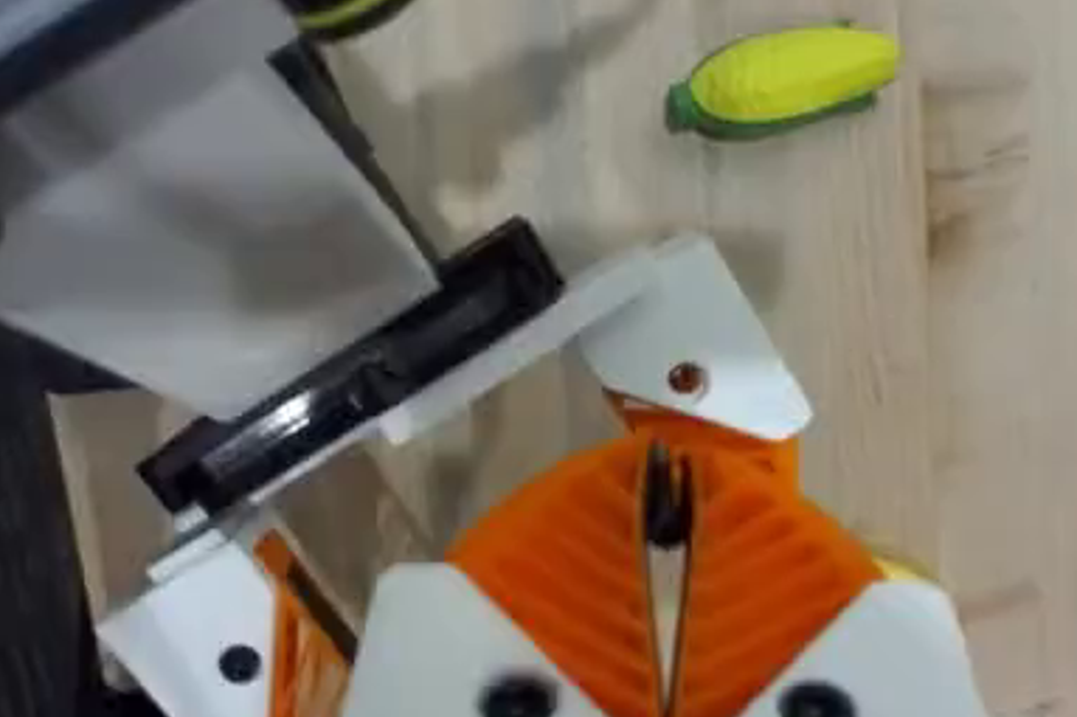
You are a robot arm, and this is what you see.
(1) Any idea how wide the toy corn cob seen at x=783, y=80 is?
Solution: About 35 millimeters
(2) What would a ruler say the toy corn cob seen at x=783, y=80 is, lengthwise?
Solution: About 92 millimeters
